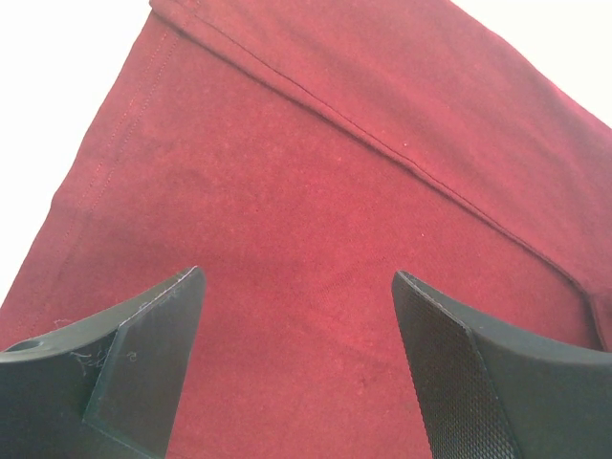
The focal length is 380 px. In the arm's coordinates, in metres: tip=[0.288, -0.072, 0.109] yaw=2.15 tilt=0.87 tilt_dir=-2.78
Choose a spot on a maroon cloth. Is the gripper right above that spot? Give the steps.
Maroon cloth: at (304, 150)
Spot straight below the gripper: (260, 255)
Offset right in the image ≈ 0.029 m
Offset up in the image ≈ 0.067 m
Image right, in the arm's axes = (cos(yaw), sin(yaw)) = (cos(2.15), sin(2.15)) = (-0.547, 0.837)
Image up, in the arm's axes = (-sin(yaw), cos(yaw)) = (-0.837, -0.547)
Move = offset right × image right + offset up × image up = 0.029 × (-0.547, 0.837) + 0.067 × (-0.837, -0.547) = (-0.072, -0.012) m
Goal = tip + move = (0.288, -0.072) + (-0.072, -0.012) = (0.216, -0.084) m
Distance to move = √((-0.072)² + (-0.012)²) = 0.073 m
Lined up (within 0.02 m)? 0.073 ≥ 0.02, so no
